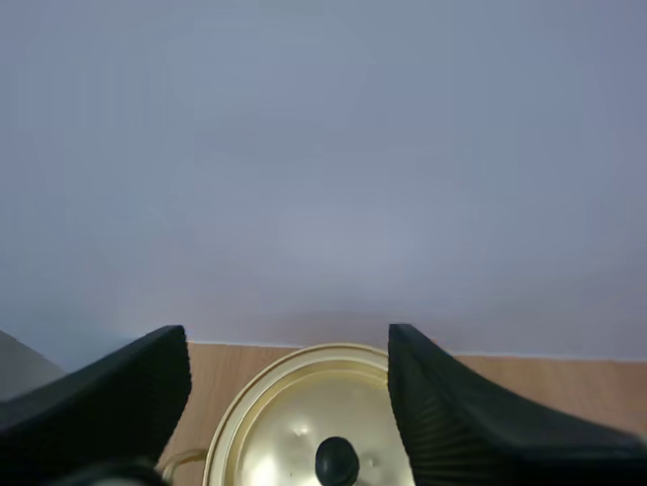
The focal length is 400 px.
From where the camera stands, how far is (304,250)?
0.263 meters

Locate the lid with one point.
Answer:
(302, 425)

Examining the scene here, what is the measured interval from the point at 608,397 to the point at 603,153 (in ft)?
0.798

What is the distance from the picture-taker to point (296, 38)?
155 millimetres

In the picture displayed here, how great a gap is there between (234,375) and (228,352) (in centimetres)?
2.3

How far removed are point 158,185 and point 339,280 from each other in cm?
13.7

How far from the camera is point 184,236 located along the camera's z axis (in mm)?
259

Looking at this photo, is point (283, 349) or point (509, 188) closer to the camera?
point (509, 188)

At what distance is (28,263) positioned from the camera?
297 mm

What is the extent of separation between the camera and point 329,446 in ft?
0.733

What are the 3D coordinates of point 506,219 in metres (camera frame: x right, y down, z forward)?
(0.102, -0.013, 0.227)

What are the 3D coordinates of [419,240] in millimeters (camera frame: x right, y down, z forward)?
(55, -1, 247)

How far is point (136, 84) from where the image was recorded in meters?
0.174

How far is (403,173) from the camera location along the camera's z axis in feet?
0.675

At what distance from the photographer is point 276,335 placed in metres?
0.364

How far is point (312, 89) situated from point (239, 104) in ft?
0.116

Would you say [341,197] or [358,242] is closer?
[341,197]

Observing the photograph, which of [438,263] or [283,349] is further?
[283,349]
